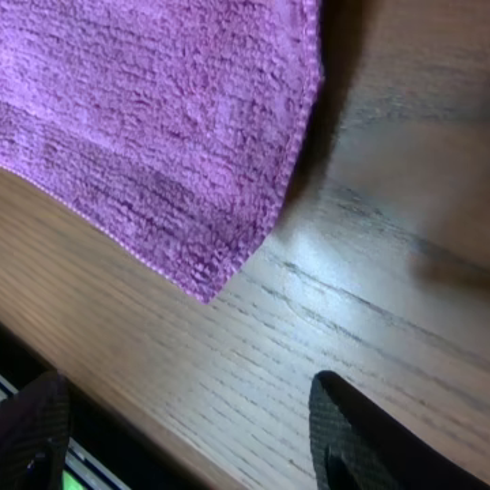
Relative to my fingers, the cloth @ (135, 101) is on my left.
For the fingertips to be even with the cloth @ (135, 101), the arm must advance 6.7 centimetres.
For the fingers to point right at the cloth @ (135, 101), the wrist-cam view says move up.
